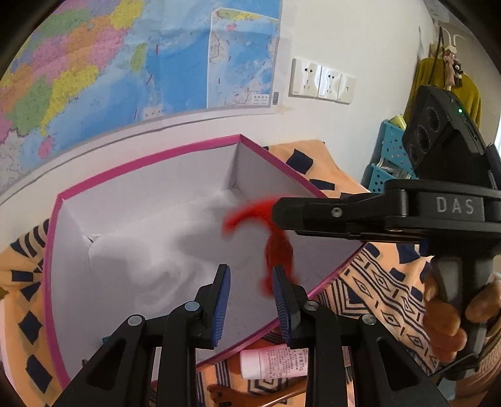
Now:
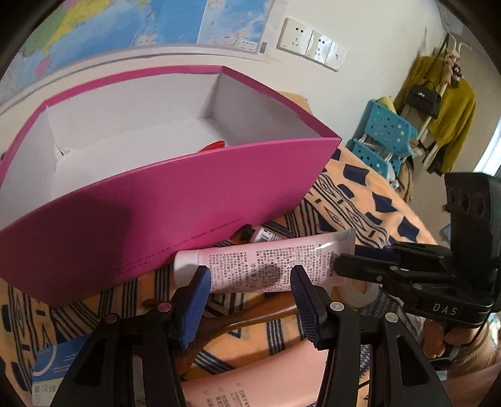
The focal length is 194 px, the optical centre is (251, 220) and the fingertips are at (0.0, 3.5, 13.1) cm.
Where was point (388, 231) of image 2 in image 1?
[410, 286]
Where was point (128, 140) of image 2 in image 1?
[158, 223]
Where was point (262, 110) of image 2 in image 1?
[285, 187]
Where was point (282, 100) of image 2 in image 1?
[305, 183]
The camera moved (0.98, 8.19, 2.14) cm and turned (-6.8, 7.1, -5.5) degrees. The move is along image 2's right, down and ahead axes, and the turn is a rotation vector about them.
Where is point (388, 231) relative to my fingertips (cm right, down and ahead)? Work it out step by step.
Match in image 1: (410, 286)
Lens distortion: too large to triangulate
Depth ≈ 23.7 cm
Right of the camera ≈ 20.5 cm
Down from the camera ≈ 1.7 cm
From the fingertips = (right, down, depth) − fingertips = (20.5, 1.7, 23.7) − (0.0, 3.5, 13.1) = (20.5, -1.8, 10.6) cm
If I closed now, would that point be between the fingertips? no
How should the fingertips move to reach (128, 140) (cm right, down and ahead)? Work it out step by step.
Match in image 1: (158, 223)
Lens distortion: too large to triangulate
Depth ≈ 22.7 cm
Right of the camera ≈ -18.3 cm
Down from the camera ≈ -12.0 cm
From the fingertips = (right, down, depth) − fingertips = (-18.3, -12.0, 22.7) − (0.0, 3.5, 13.1) = (-18.3, -15.5, 9.6) cm
If I closed now, would that point be between the fingertips? no
